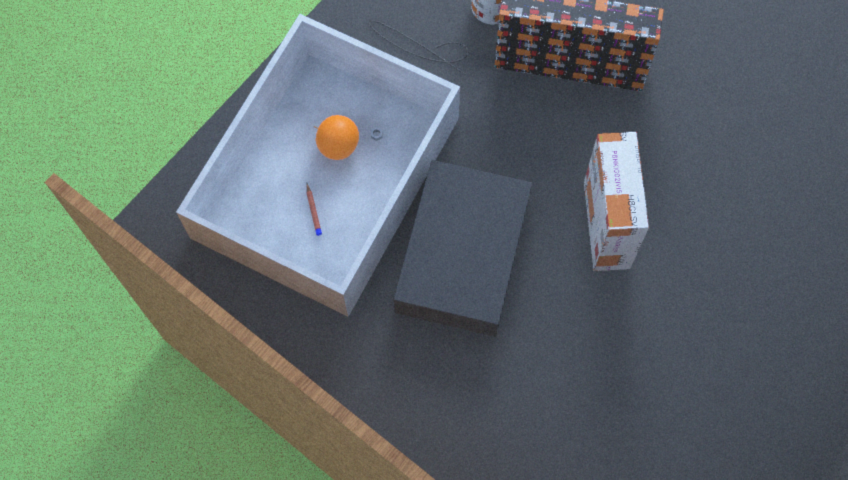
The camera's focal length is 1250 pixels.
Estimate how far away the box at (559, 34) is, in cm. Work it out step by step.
Actual size ~ 25.9 cm
Edge pixels: (498, 25), (655, 50)
Size in the image = sqrt((655 - 498)**2 + (50 - 25)**2) = 159 px
Distance from the camera = focal length * actual size / size in the image = 1250 * 25.9 / 159 = 203.6 cm
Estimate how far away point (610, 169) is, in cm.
191.4
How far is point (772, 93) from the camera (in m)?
2.17
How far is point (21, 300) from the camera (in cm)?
271.7
